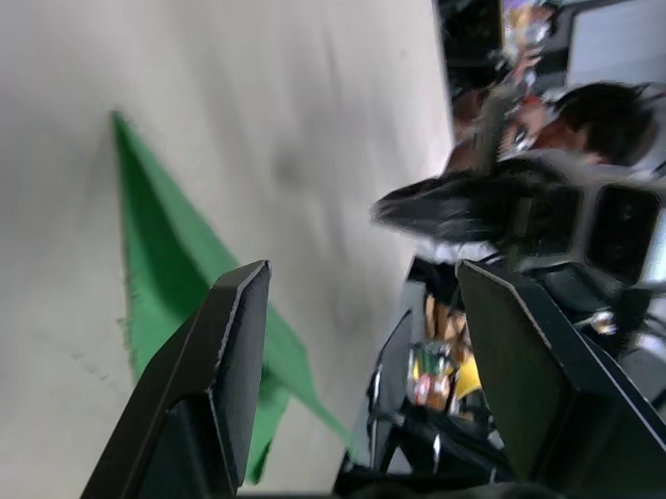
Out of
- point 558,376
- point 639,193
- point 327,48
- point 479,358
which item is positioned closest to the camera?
point 558,376

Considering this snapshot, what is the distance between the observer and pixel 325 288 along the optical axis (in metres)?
0.257

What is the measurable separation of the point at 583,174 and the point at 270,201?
15.8 cm

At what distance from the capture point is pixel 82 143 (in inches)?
4.53

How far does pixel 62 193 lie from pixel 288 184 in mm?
122

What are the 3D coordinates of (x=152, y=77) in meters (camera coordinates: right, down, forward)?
(-0.061, -0.058, 0.137)

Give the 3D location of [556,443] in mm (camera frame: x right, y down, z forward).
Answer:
(34, 29, 61)

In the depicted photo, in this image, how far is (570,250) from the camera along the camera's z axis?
0.195 m

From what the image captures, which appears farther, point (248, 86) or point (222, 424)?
point (248, 86)

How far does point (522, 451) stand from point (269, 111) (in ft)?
0.591

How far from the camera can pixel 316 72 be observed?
24.7 centimetres

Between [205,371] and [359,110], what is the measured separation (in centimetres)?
27.3

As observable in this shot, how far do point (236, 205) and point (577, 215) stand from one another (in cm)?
15.8

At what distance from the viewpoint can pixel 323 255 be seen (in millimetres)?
255

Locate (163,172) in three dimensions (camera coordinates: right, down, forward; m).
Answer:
(-0.058, -0.026, 0.139)

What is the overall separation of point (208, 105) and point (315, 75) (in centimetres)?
10.3

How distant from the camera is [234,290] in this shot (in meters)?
0.077

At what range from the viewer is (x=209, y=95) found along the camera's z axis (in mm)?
163

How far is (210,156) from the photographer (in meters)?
0.163

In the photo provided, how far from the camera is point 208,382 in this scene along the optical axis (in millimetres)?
60

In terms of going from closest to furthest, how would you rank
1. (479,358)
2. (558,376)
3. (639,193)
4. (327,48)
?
(558,376) < (479,358) < (639,193) < (327,48)

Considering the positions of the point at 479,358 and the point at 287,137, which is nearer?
the point at 479,358

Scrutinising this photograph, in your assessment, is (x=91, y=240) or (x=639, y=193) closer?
(x=91, y=240)
